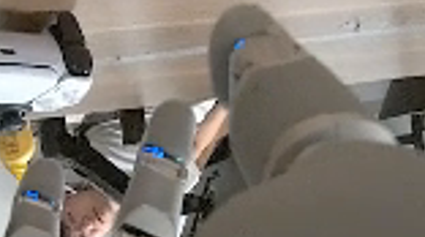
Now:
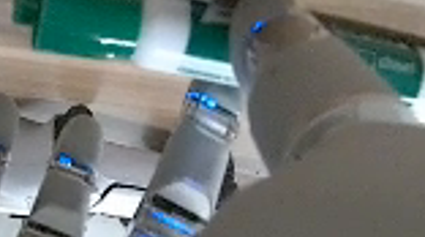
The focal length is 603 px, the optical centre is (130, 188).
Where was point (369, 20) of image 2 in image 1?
out of view
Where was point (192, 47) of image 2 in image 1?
out of view
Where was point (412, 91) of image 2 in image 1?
out of view
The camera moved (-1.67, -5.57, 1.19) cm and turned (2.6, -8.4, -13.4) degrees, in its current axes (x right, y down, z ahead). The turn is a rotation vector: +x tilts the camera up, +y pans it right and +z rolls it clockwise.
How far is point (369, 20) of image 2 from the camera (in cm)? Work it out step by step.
In image 1: out of view, so can't triangulate
Estimated depth ≈ 15.1 cm
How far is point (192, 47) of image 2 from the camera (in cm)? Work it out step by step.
In image 1: out of view, so can't triangulate
Estimated depth ≈ 14.0 cm
